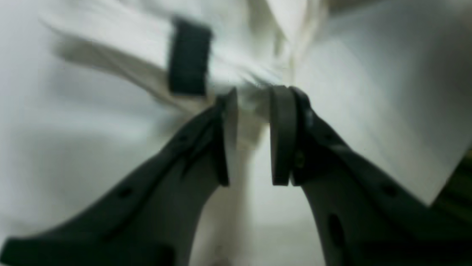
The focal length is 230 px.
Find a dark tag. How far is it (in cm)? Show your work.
Pixel: (190, 57)
Edges: (185, 95), (192, 22)
Apparent size = √((192 - 185)² + (95 - 22)²) = 73 px
Real size ≈ 3.9 cm
Distance from the camera = focal length × real size / apparent size = 230 × 3.9 / 73 = 12.3 cm
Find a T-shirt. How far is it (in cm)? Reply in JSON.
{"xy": [233, 22], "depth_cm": 12.4}
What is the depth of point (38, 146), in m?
0.159
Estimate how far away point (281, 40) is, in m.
0.125
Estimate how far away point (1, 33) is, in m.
0.163
